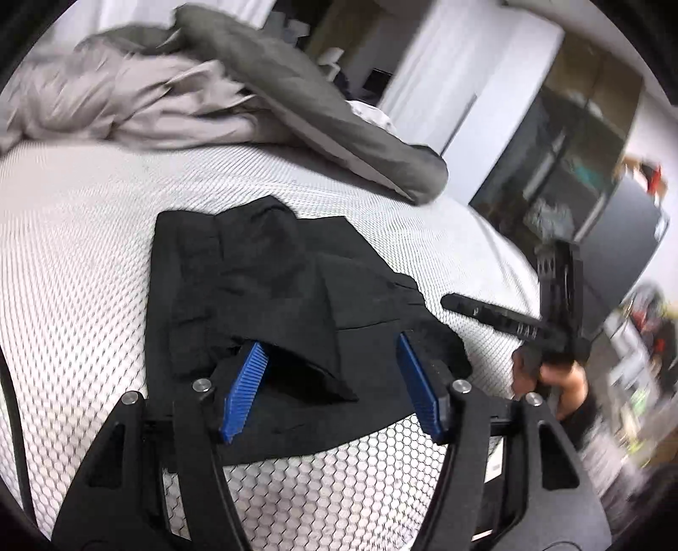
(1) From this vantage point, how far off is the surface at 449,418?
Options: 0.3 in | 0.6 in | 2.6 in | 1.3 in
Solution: 2.6 in
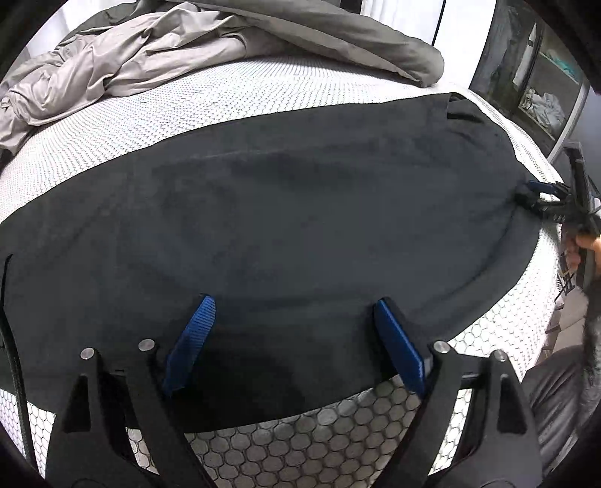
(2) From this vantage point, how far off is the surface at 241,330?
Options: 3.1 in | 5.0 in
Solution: 5.0 in
